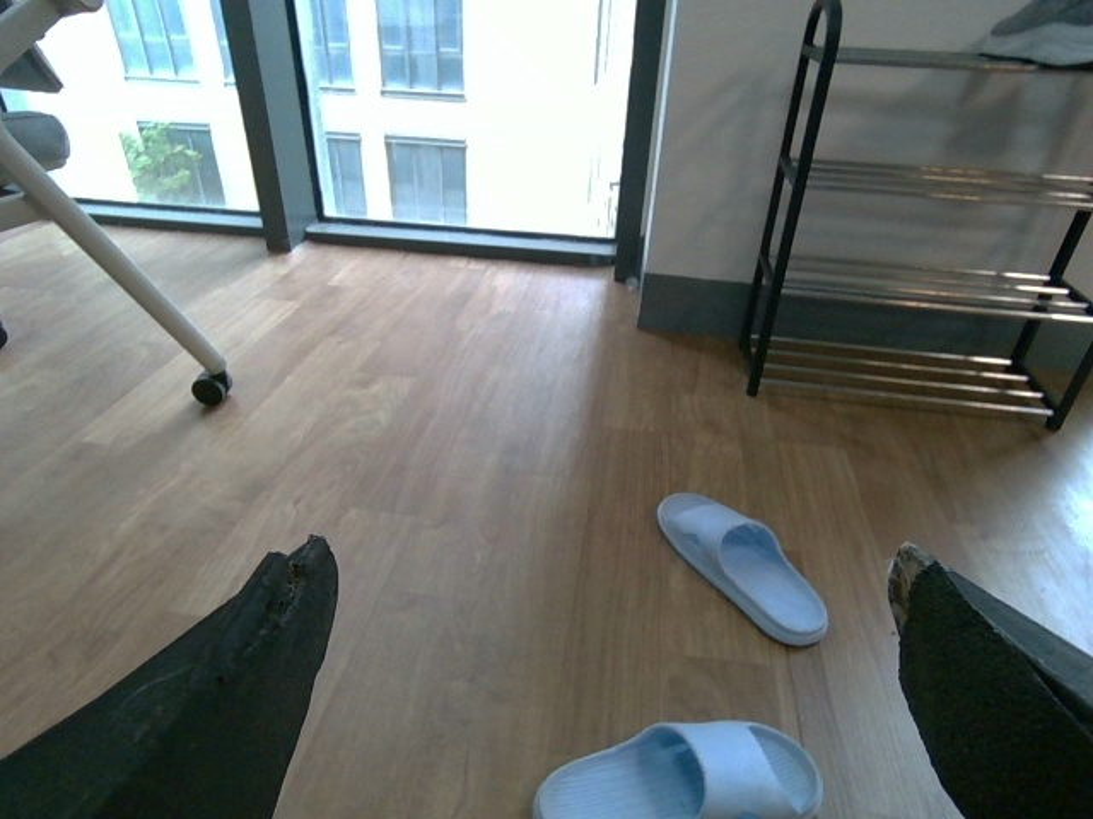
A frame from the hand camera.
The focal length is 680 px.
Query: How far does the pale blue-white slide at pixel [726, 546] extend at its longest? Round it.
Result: 9 inches
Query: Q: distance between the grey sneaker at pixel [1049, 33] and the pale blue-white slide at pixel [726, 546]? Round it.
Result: 31 inches
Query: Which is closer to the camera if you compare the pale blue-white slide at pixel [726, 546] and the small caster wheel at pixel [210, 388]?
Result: the pale blue-white slide
